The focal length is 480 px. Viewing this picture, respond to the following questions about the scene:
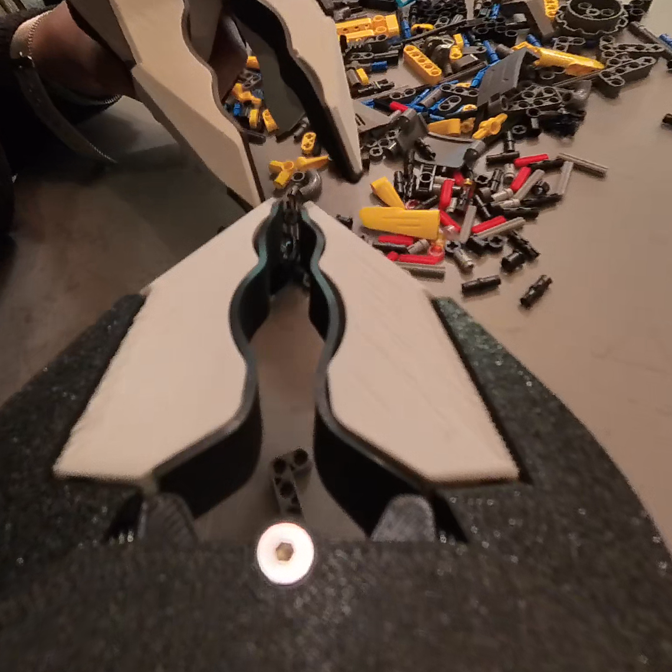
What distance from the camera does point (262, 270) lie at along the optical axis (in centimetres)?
10.1

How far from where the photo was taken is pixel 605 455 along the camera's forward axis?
0.074 meters

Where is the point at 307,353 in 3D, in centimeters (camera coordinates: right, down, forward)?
(-1.4, 0.5, 20.9)

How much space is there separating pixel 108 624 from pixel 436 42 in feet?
1.075

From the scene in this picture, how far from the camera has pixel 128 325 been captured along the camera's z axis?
86 millimetres

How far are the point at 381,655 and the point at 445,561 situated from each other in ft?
0.037

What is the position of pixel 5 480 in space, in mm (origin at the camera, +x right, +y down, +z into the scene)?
(-44, 18, 64)

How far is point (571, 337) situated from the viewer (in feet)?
0.655

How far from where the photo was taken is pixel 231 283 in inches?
3.80

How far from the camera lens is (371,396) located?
7.9cm

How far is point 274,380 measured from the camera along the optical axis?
0.204 m

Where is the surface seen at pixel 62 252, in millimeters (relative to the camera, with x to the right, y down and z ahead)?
(-156, -48, 251)

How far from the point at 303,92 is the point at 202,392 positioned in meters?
0.134

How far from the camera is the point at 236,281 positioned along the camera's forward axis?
0.318 ft

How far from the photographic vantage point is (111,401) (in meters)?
0.074
